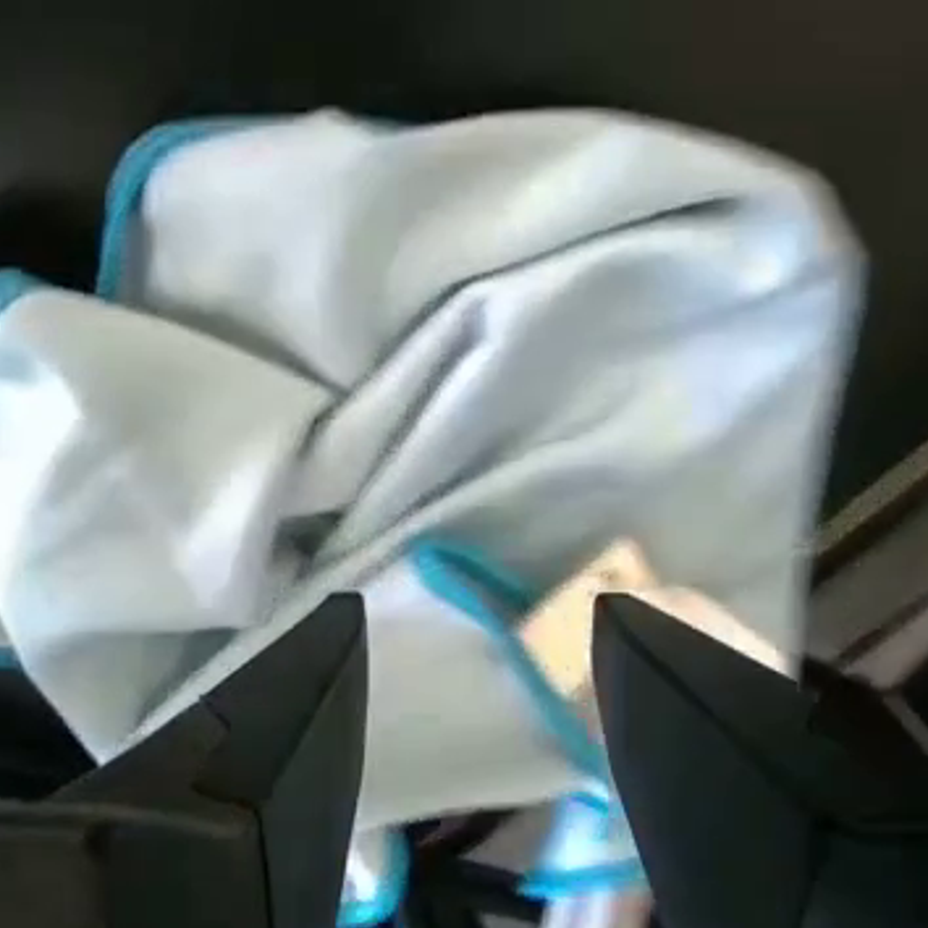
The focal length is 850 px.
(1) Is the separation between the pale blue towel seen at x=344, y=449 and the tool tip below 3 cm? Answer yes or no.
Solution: No.
